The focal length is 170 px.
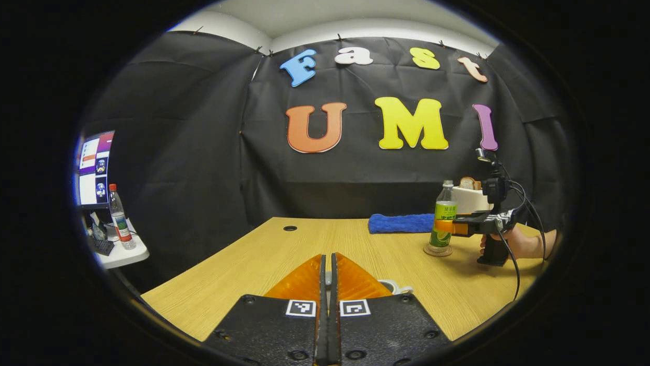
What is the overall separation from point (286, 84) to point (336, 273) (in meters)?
1.03

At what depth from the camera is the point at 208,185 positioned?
643mm

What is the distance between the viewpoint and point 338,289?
8.5 centimetres

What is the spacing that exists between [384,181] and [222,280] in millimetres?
682

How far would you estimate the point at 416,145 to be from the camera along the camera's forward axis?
25.16 inches

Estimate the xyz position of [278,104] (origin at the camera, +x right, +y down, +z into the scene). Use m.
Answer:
(-0.258, -0.490, 0.800)

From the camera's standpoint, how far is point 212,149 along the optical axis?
2.153ft

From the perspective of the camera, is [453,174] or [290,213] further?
[290,213]

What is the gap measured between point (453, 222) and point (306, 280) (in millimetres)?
348

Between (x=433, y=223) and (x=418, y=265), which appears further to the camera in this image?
(x=433, y=223)

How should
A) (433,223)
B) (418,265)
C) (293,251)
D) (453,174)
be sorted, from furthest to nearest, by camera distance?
(453,174) > (293,251) > (433,223) > (418,265)

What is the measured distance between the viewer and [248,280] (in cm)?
25.7

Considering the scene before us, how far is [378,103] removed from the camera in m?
0.68

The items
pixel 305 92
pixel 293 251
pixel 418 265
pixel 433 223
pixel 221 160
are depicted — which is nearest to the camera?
pixel 418 265

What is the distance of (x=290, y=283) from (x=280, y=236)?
0.47 meters

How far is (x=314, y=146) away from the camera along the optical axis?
0.76 m

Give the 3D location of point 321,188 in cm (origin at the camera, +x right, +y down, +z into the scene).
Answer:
(-1.7, 2.9, 74.9)

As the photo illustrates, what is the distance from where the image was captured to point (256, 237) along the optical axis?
0.51m

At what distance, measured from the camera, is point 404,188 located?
2.169ft

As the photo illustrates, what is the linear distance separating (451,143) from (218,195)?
1132 millimetres

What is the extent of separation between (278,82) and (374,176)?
82.1cm

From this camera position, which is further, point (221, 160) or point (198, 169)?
point (221, 160)

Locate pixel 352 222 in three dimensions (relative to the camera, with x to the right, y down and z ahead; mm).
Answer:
(117, 187, 678)
